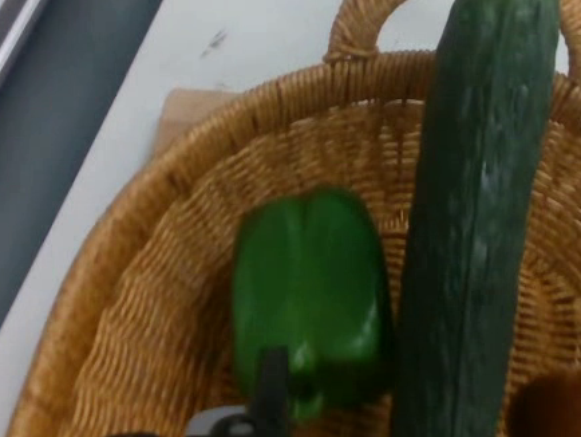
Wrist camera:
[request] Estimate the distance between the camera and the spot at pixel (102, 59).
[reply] approximately 0.508 m
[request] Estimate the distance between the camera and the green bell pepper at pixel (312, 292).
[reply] approximately 0.287 m
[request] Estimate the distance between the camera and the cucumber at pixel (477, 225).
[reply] approximately 0.250 m
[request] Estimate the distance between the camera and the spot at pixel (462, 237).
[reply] approximately 0.252 m
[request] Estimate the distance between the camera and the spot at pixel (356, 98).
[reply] approximately 0.331 m
